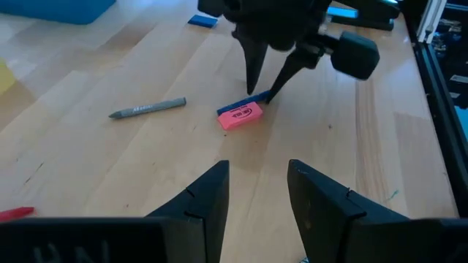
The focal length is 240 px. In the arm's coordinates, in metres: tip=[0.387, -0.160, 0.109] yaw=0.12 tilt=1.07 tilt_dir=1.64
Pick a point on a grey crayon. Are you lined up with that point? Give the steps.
Grey crayon: at (146, 109)
Spot straight below the gripper: (235, 248)
Offset right in the picture ~ -0.109 m
Offset up in the picture ~ 0.149 m
Picture right, in the arm's axes = (cos(yaw), sin(yaw)) = (cos(0.12), sin(0.12)) = (0.993, 0.120)
Picture up, in the arm's axes = (-sin(yaw), cos(yaw)) = (-0.120, 0.993)
Move = offset right * picture right + offset up * picture up = -0.109 * (0.993, 0.120) + 0.149 * (-0.120, 0.993) = (-0.126, 0.135) m
New position = tip + move = (0.387, -0.160) + (-0.126, 0.135) = (0.261, -0.025) m
Distance to move = sqrt((-0.126)**2 + 0.135**2) = 0.185 m
Lined up (within 0.02 m)? 0.185 >= 0.02, so no
